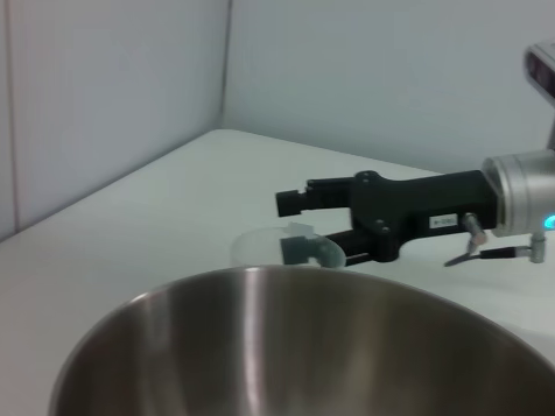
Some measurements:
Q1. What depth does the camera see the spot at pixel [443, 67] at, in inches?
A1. 31.7 in

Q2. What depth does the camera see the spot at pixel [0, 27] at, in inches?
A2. 20.3 in

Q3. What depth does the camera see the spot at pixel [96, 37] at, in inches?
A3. 24.7 in

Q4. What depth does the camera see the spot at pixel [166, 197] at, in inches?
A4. 27.1 in

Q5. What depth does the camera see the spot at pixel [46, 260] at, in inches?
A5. 21.7 in

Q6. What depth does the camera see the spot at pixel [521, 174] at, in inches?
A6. 18.3 in

